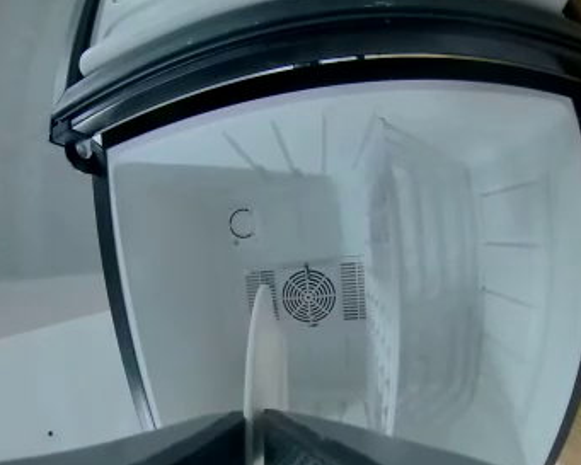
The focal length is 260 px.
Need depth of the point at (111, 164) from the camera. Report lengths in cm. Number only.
20

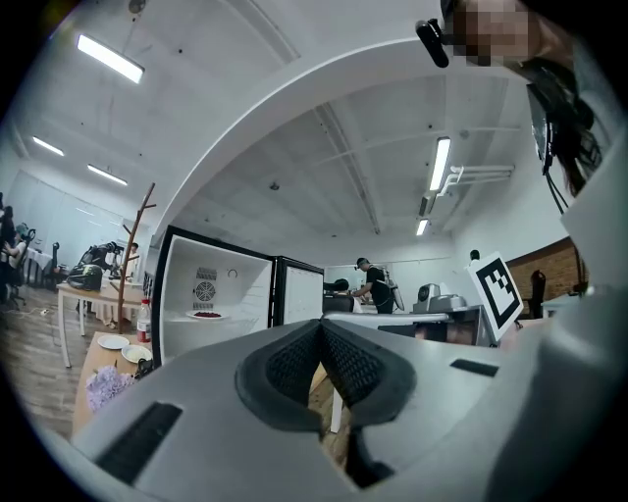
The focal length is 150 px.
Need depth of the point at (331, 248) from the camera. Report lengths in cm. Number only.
596

